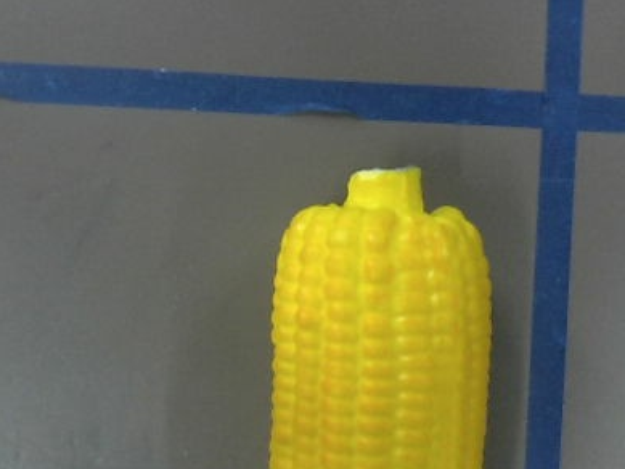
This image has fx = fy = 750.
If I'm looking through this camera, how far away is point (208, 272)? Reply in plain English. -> The camera sees point (208, 272) at a depth of 19.6 cm.
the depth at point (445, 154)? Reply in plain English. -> Point (445, 154) sits 20.1 cm from the camera.
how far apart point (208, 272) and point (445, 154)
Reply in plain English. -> A string stretched from point (208, 272) to point (445, 154) would measure 7.0 cm.
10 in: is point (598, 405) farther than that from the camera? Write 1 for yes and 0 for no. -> 0
